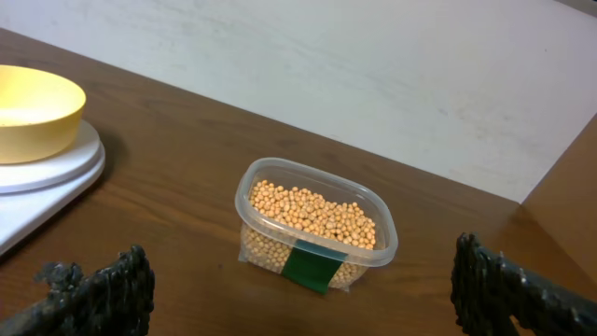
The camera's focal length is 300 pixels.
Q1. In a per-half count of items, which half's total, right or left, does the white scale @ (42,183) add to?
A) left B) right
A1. A

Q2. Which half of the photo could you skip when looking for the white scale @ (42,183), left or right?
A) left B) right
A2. B

